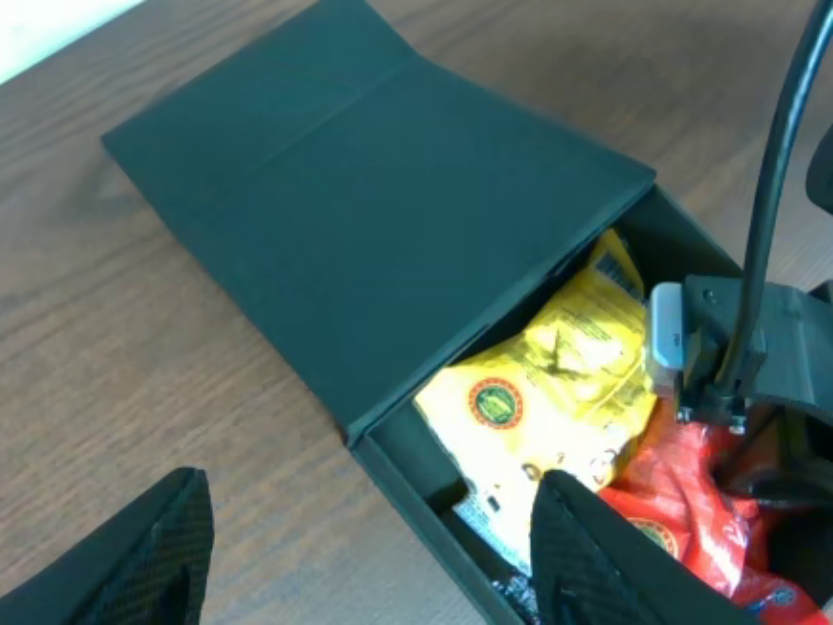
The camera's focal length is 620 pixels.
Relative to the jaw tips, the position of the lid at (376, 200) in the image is higher.
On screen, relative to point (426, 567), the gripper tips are higher.
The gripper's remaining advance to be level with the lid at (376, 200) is 25.7 centimeters.
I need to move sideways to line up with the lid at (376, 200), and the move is 0.5 centimeters right.
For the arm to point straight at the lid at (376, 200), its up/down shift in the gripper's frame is 3.9 centimeters down.
